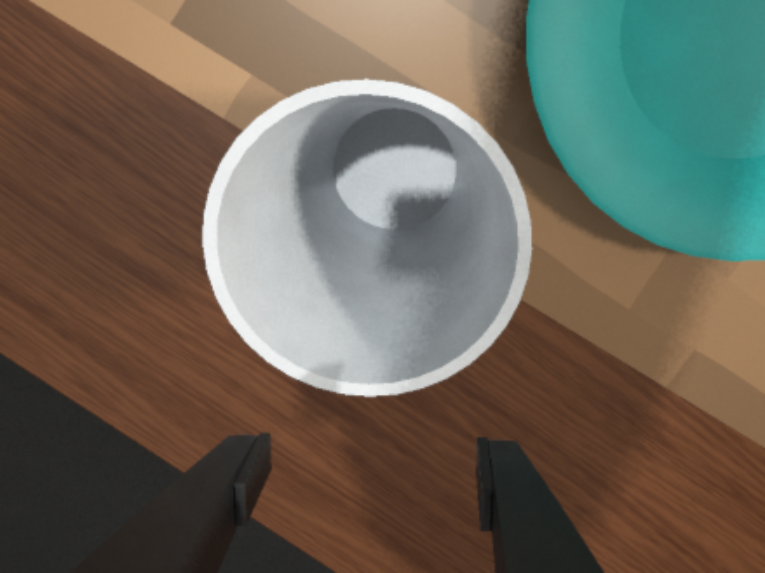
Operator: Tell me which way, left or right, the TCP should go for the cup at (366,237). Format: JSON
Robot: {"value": "left"}
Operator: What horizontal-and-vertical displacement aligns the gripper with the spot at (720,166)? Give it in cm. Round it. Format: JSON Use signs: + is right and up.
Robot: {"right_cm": 11, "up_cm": 3}
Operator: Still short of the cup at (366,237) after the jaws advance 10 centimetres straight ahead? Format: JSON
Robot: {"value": true}
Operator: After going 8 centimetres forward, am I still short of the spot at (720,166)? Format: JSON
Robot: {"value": true}
